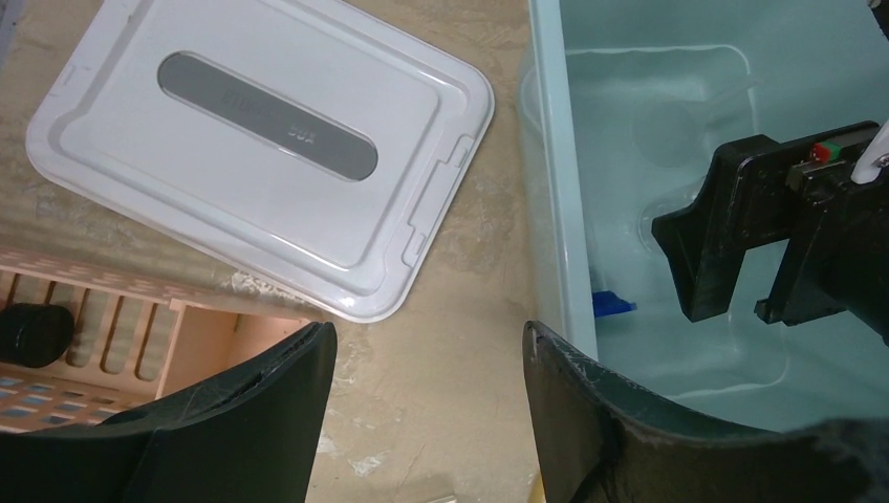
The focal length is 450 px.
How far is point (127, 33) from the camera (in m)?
0.323
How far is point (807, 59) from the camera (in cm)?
28.9
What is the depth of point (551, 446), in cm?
10.7
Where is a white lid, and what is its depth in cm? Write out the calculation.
Position in the image: (260, 123)
Edges: (83, 38), (445, 208)
Size in pixels = sqrt((445 - 83)^2 + (208 - 38)^2) = 400 px
Actual size ≈ 28.8 cm
Distance from the camera = focal length * actual size / size in pixels = 450 * 28.8 / 400 = 32.4 cm
